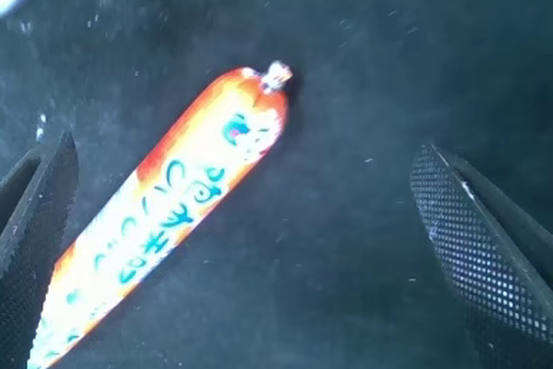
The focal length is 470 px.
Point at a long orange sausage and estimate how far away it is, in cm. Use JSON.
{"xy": [227, 129], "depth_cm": 13.4}
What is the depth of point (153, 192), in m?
0.148
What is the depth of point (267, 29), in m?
0.143
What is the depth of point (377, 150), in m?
0.155
